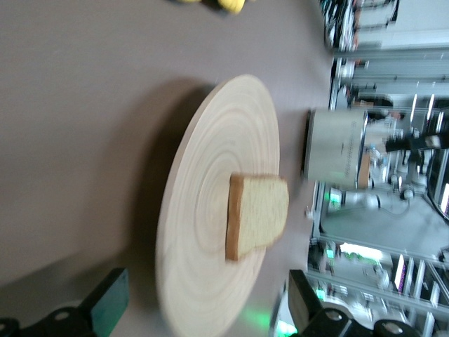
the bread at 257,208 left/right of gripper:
Right
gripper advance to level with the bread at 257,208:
212 mm
